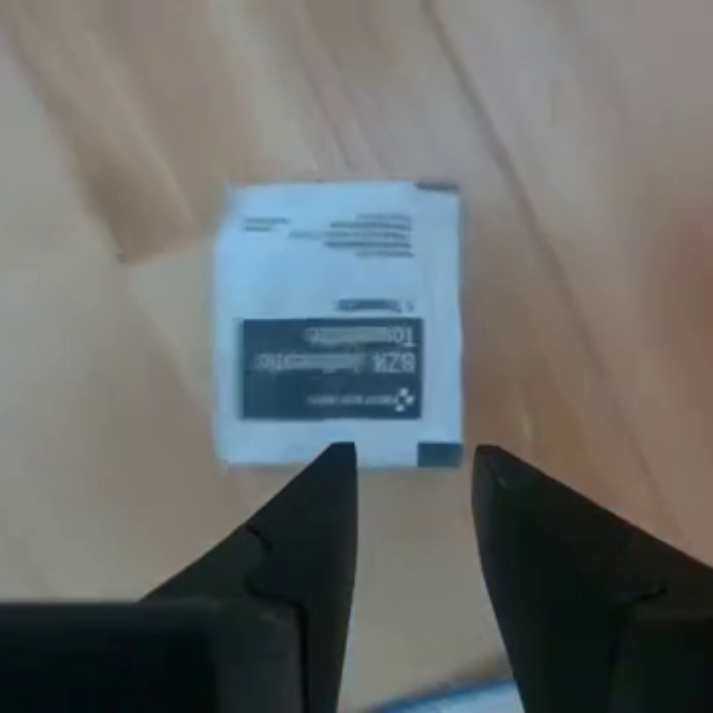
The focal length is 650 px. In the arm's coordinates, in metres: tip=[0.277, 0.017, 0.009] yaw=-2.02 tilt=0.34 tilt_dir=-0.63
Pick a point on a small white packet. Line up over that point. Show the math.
Small white packet: pixel (339, 343)
Going straight down, the gripper lands at: (401, 450)
Error right in the picture ≈ -0.012 m
Error up in the picture ≈ 0.021 m
Picture right, in the arm's axes = (cos(yaw), sin(yaw)) = (cos(-2.02), sin(-2.02)) = (-0.434, -0.901)
Picture up, in the arm's axes = (-sin(yaw), cos(yaw)) = (0.901, -0.434)
Move = error right × picture right + error up × picture up = -0.012 × (-0.434, -0.901) + 0.021 × (0.901, -0.434) = (0.024, 0.002) m
New position = tip + move = (0.277, 0.017) + (0.024, 0.002) = (0.301, 0.019) m
Length of the move = √(0.024² + 0.002²) = 0.024 m
Lined up before moving (within 0.02 m)? 0.024 ≥ 0.02, so no
